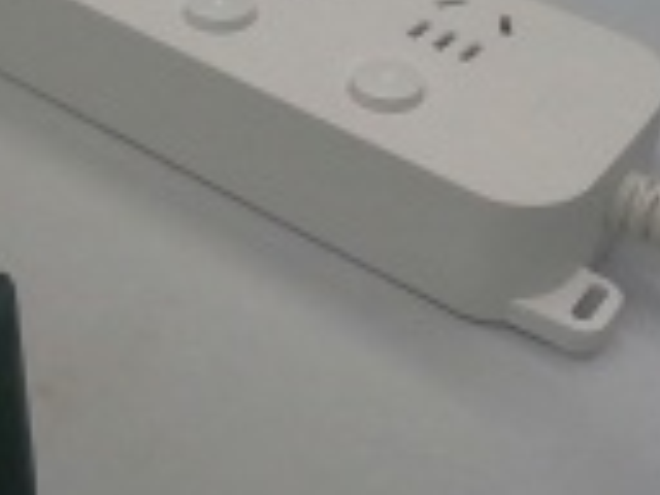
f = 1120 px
depth at the point at (461, 471):
0.20 meters
depth at the point at (69, 301):
0.22 meters
depth at the power strip located at (250, 23):
0.24 meters
depth at the point at (203, 337):
0.21 meters
depth at the point at (322, 28):
0.24 meters
depth at the point at (7, 69):
0.26 meters
